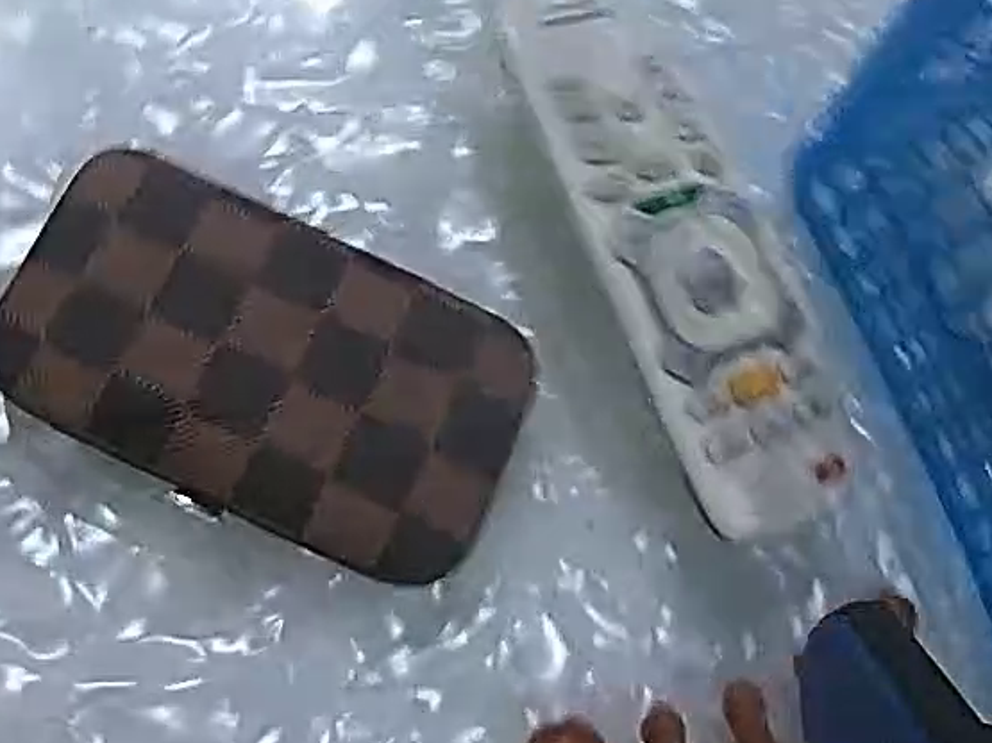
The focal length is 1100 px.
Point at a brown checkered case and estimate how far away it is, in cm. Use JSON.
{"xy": [258, 363], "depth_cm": 22.6}
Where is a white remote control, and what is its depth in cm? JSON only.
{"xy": [678, 256], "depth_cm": 24.7}
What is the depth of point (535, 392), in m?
0.236
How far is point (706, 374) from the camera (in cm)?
23.8
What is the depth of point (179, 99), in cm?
26.9
